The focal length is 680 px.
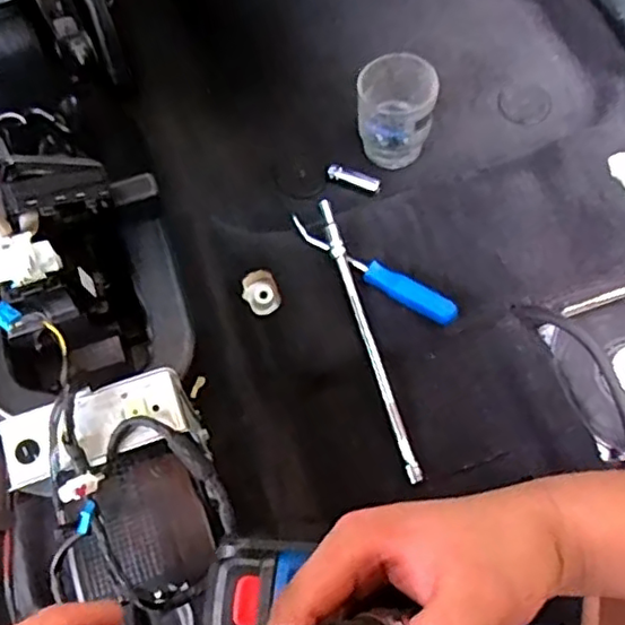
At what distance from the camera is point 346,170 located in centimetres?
83.1

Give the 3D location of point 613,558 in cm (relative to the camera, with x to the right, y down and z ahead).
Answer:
(13.7, 11.3, 31.2)

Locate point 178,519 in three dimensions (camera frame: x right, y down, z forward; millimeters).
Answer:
(-105, 161, 521)

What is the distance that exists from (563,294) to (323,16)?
54.1cm

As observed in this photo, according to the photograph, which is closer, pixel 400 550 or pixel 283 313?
pixel 400 550

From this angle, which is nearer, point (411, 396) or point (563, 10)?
point (411, 396)

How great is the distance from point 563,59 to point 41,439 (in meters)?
0.780

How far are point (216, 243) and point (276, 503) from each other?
27.6 centimetres

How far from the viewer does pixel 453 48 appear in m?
0.944

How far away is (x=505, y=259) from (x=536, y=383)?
5.31 inches

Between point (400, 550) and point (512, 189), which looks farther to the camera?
point (512, 189)

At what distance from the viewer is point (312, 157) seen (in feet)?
2.841

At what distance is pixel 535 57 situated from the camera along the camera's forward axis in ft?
2.999

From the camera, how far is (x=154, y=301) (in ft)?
1.956

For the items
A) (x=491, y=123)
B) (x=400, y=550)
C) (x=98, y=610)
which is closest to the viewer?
(x=98, y=610)

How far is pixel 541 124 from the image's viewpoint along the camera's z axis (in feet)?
2.888

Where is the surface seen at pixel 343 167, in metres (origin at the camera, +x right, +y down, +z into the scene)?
(0.037, -0.175, 0.832)

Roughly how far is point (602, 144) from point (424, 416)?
35.6 centimetres

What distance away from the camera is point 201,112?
86.8 centimetres

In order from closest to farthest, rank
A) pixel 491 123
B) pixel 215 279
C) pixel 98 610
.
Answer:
1. pixel 98 610
2. pixel 215 279
3. pixel 491 123

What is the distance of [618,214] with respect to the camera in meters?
0.734

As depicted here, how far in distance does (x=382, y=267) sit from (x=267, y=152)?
256 millimetres

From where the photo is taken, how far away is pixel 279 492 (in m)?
0.615
